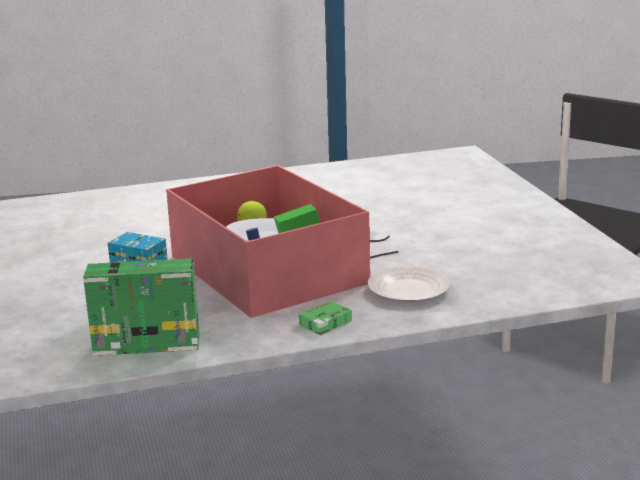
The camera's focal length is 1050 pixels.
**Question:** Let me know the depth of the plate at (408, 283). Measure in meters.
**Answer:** 2.32 m

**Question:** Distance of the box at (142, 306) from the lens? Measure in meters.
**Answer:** 2.03 m

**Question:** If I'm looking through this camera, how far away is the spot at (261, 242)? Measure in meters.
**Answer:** 2.15 m

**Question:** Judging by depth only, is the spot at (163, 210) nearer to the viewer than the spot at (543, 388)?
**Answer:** Yes

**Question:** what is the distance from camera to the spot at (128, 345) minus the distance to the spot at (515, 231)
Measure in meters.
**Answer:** -0.54 m

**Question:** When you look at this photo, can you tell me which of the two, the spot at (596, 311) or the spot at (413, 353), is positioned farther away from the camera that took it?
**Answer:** The spot at (413, 353)

